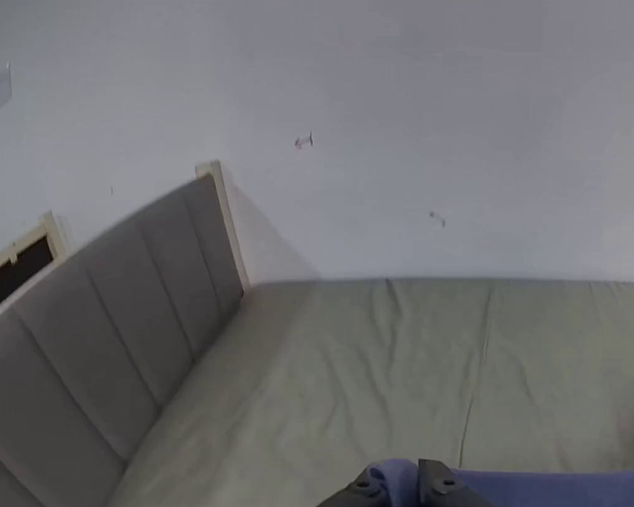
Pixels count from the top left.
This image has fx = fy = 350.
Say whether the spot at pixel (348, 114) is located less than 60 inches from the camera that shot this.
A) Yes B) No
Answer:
A)
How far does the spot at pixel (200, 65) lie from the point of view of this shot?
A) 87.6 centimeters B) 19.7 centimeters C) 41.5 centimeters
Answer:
A)
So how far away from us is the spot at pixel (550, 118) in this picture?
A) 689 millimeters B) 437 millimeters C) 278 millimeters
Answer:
A)
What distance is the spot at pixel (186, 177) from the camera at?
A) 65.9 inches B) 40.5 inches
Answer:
B)
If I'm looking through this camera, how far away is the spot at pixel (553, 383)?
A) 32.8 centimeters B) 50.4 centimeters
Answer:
B)
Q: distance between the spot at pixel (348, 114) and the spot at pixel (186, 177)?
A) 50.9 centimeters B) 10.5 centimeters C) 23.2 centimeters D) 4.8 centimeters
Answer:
A)
